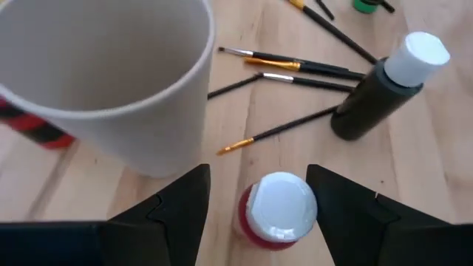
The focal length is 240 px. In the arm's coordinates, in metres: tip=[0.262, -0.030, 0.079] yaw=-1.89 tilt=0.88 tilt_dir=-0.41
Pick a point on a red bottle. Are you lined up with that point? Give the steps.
Red bottle: pixel (277, 210)
Where the gripper would land if lowered vertically: (260, 176)
Offset right in the image ≈ 0.005 m
Offset up in the image ≈ -0.017 m
Image right, in the arm's axes = (cos(yaw), sin(yaw)) = (cos(-1.89), sin(-1.89)) = (-0.314, -0.949)
Image up, in the arm's axes = (-sin(yaw), cos(yaw)) = (0.949, -0.314)
Move = offset right · image right + offset up · image up = 0.005 · (-0.314, -0.949) + (-0.017) · (0.949, -0.314) = (-0.018, 0.001) m
Target = tip + move = (0.262, -0.030) + (-0.018, 0.001) = (0.244, -0.029) m
Length of the move = √((-0.018)² + 0.001²) = 0.018 m
Lined up (within 0.02 m)? 0.018 < 0.02, so yes
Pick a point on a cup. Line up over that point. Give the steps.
Cup: pixel (103, 82)
Where the gripper would land if lowered vertically: (260, 176)
Offset right in the image ≈ -0.093 m
Offset up in the image ≈ 0.065 m
Image right, in the arm's axes = (cos(yaw), sin(yaw)) = (cos(-1.89), sin(-1.89)) = (-0.314, -0.949)
Image up, in the arm's axes = (-sin(yaw), cos(yaw)) = (0.949, -0.314)
Move = offset right · image right + offset up · image up = -0.093 · (-0.314, -0.949) + 0.065 · (0.949, -0.314) = (0.091, 0.068) m
Target = tip + move = (0.262, -0.030) + (0.091, 0.068) = (0.353, 0.038) m
Length of the move = √(0.091² + 0.068²) = 0.114 m
Lined up to begin with (within 0.02 m)? 0.114 ≥ 0.02, so no
